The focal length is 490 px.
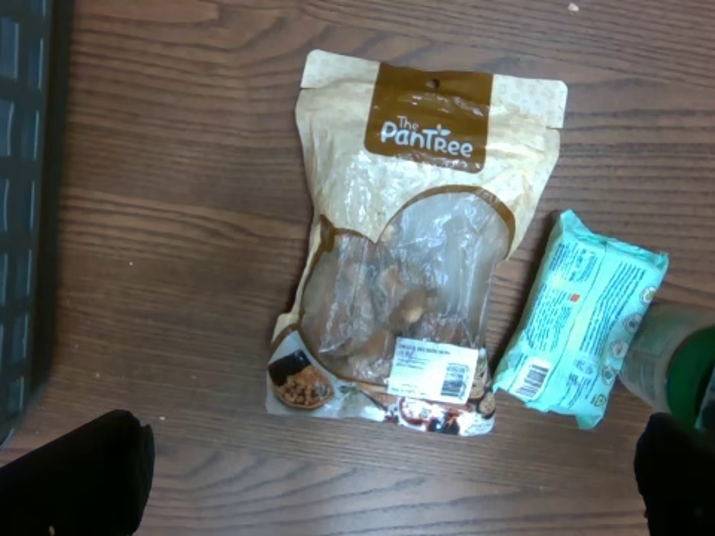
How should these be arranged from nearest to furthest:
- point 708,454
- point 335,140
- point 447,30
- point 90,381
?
point 708,454 → point 335,140 → point 447,30 → point 90,381

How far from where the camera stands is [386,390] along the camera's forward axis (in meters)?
0.29

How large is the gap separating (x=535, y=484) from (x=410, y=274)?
0.598 feet

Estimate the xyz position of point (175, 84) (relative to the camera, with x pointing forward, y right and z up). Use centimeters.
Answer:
(29.9, -11.1, 11.2)

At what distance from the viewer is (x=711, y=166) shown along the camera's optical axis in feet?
0.99

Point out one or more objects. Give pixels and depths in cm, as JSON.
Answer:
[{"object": "white barcode label", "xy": [435, 371], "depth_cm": 28.3}, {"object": "snack pouch", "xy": [416, 255], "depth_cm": 28.0}]

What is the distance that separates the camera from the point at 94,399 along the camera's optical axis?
32.6cm

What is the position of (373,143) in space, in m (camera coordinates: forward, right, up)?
(0.271, 0.009, 0.069)

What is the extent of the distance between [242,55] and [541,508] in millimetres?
362

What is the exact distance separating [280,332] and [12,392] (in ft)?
0.47

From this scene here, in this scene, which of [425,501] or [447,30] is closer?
[447,30]

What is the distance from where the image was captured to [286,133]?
11.91 inches

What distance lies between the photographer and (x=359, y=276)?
0.28 m

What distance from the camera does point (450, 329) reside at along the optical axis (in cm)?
28.1

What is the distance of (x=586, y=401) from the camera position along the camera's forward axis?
0.981 feet

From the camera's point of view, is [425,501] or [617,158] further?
[425,501]

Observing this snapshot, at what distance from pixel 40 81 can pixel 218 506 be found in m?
0.28

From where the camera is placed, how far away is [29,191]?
0.842 feet
